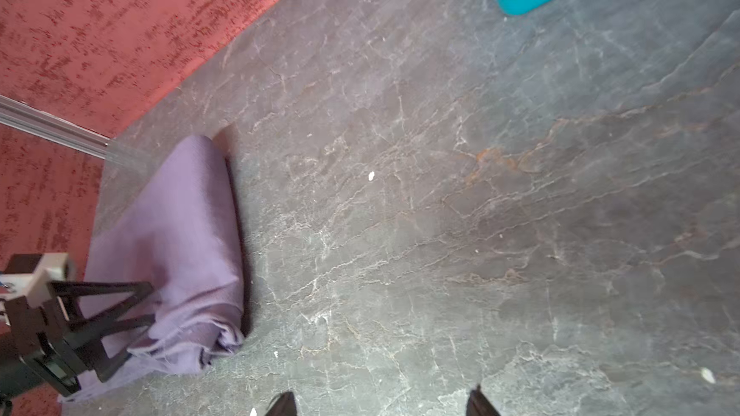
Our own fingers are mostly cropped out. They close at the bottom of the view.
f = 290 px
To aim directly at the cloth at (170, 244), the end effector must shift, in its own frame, down.
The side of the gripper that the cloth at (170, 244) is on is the left.
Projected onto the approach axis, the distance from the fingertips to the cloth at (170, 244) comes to 10.7 inches.
